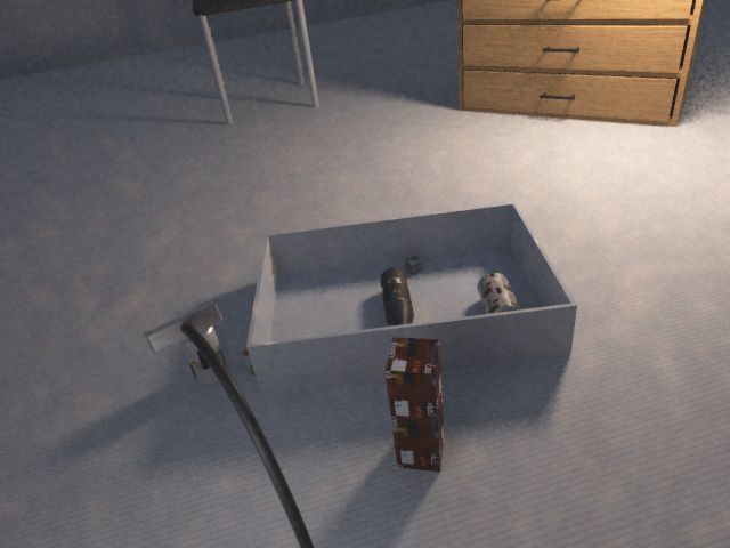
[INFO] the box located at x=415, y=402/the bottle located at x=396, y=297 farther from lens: The bottle.
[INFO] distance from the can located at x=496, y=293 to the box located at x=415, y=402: 0.410 m.
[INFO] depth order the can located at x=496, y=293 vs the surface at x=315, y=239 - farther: The surface at x=315, y=239.
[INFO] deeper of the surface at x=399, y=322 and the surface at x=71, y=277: The surface at x=71, y=277.
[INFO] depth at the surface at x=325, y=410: 1.032 m.
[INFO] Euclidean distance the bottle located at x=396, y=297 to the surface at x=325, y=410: 0.286 m.
